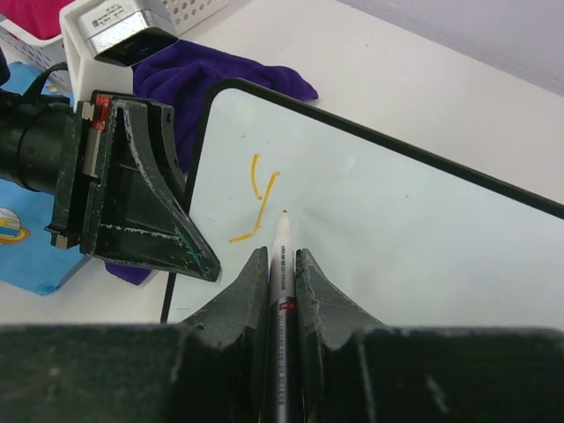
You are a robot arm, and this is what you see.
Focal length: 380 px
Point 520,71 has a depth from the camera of fifty-one centimetres.
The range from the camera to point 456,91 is forty-nine centimetres.
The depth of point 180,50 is forty-seven centimetres.
